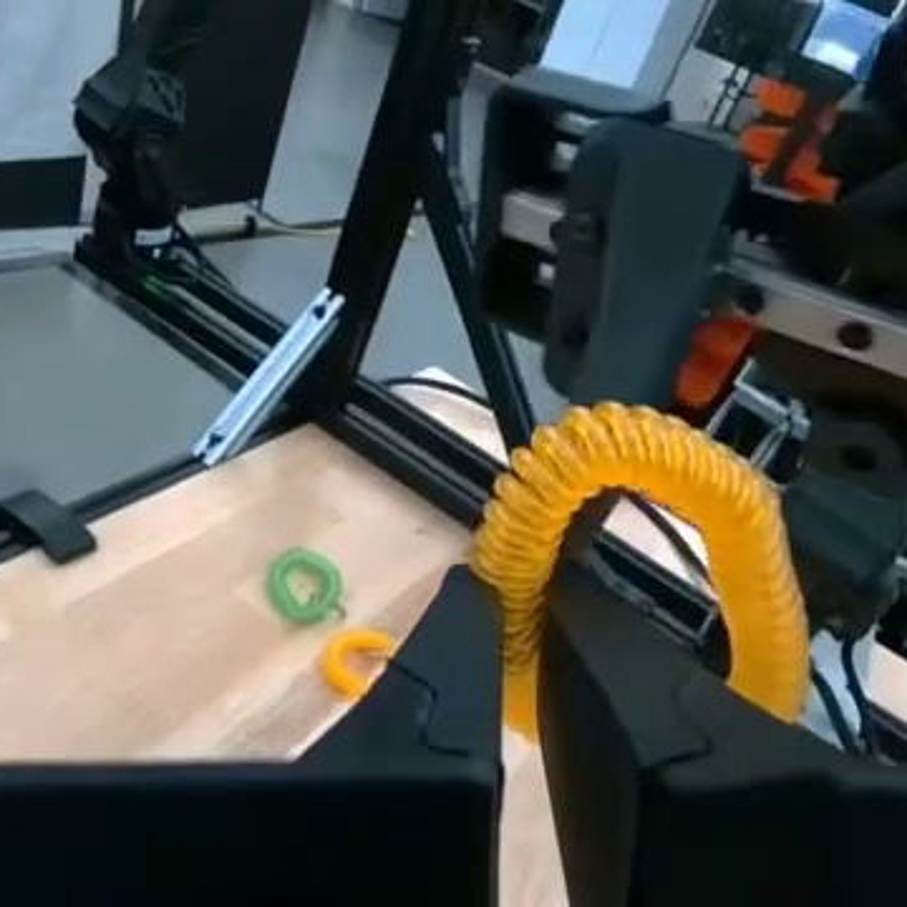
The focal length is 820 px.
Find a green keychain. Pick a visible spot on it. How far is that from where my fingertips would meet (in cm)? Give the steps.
Where the fingertips would meet: pixel (511, 597), depth ≈ 10.9 cm
Green keychain: pixel (313, 608), depth ≈ 47.9 cm
Forward = object depth − fingertip depth = 47.9 − 10.9 = 37.0 cm
Right of the fingertips ≈ -8.0 cm
Down from the fingertips ≈ 6.9 cm
Total distance = √(forward² + right² + down²) = √(37.0² + (-8.0)² + 6.9²) = 38.5 cm
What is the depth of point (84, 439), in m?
0.542
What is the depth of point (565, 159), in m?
0.178
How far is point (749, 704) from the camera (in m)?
0.067
